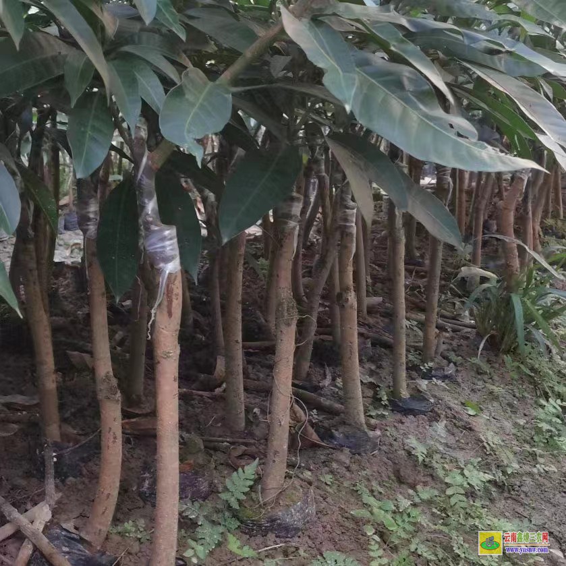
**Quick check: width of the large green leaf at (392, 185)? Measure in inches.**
2.7 inches

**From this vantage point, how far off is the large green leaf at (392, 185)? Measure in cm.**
112.4 centimeters

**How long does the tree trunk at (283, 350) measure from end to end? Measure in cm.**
45.1 centimeters

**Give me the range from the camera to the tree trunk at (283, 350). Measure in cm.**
132.9 centimeters

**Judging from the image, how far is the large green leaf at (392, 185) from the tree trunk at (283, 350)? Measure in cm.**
33.1 centimeters

